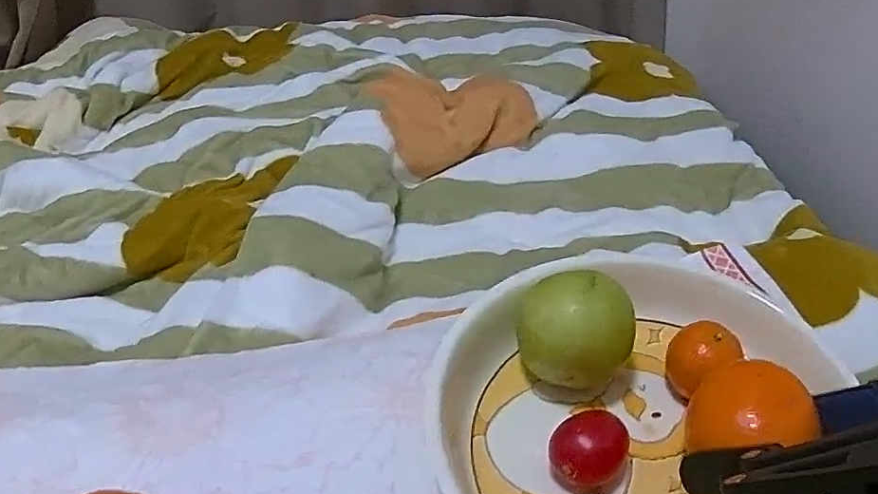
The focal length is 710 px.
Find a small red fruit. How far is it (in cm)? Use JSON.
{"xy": [587, 447], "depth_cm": 26.1}
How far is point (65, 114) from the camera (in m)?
0.921
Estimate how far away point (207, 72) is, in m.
1.012
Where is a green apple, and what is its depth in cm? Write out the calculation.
Pixel: (576, 323)
Endpoints: (576, 270), (576, 390)
Span in the image = 390 - 270 = 120 px
Physical span ≈ 5.1 cm
Depth = focal length × physical span / span in the image = 710 × 5.1 / 120 = 30.2 cm
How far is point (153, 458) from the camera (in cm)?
30.1
